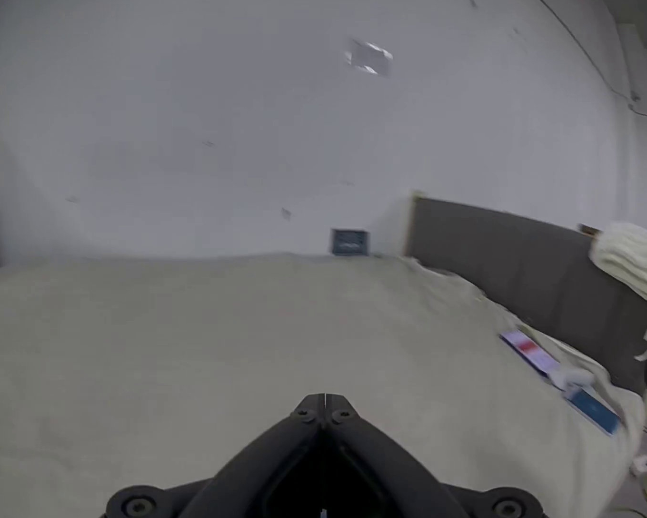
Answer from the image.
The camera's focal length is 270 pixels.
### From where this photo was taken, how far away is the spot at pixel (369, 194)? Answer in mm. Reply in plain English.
From the lens, the spot at pixel (369, 194) is about 1247 mm away.

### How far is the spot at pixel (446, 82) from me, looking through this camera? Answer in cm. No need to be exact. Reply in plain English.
The spot at pixel (446, 82) is at a depth of 120 cm.

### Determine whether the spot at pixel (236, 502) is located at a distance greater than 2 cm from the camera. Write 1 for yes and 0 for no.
1

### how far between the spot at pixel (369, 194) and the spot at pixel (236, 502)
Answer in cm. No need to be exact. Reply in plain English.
In the real scene, the spot at pixel (369, 194) and the spot at pixel (236, 502) are separated by 128 cm, point to point.

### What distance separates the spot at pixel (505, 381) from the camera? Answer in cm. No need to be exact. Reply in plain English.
Seen from the camera, the spot at pixel (505, 381) lies at a depth of 41 cm.

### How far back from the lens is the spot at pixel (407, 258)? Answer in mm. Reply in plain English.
The spot at pixel (407, 258) lies at roughly 1242 mm from the camera.

